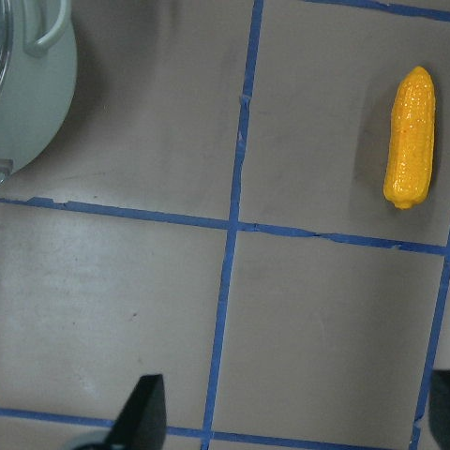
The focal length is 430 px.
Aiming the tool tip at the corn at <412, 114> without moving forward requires 13.3cm right and 14.0cm up.
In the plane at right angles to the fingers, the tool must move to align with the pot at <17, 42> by 19.4cm left and 17.8cm up.
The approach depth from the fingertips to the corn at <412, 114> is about 27.2cm.
